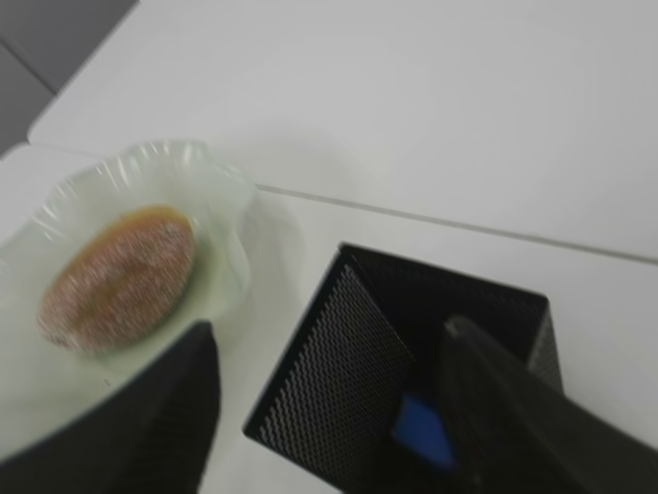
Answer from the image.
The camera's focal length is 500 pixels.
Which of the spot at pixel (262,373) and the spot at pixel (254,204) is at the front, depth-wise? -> spot at pixel (262,373)
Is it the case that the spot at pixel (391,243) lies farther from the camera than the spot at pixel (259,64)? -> No.
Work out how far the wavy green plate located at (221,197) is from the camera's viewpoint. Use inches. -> 13.6
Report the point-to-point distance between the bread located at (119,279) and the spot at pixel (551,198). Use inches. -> 10.0
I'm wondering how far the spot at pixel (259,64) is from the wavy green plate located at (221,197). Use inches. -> 7.6
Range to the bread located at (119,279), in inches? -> 11.9
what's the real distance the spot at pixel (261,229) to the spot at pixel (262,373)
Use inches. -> 4.2
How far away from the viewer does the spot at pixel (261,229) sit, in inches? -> 14.1
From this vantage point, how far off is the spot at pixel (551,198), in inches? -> 11.0
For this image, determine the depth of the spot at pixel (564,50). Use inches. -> 13.3
